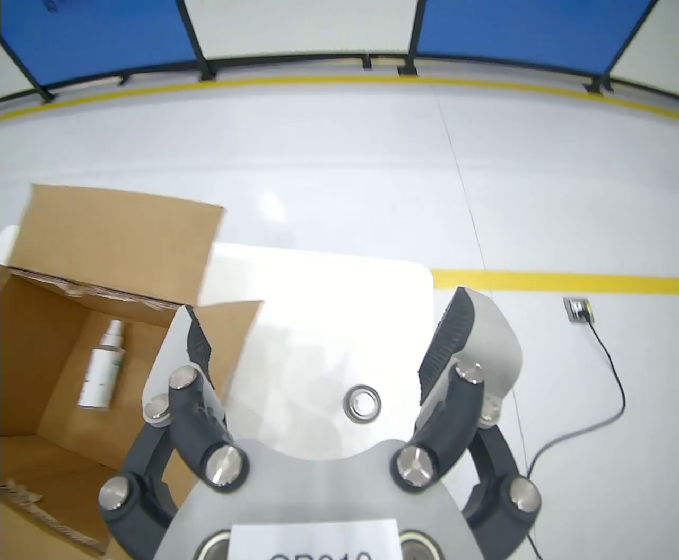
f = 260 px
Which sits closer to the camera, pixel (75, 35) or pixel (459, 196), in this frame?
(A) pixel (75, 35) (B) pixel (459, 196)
B
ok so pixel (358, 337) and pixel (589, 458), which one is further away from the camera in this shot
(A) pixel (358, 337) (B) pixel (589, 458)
B
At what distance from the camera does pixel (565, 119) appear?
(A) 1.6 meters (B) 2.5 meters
A
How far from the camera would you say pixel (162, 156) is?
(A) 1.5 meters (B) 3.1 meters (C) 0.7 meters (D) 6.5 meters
A
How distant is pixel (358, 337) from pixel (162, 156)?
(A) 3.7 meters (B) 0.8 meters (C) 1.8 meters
C
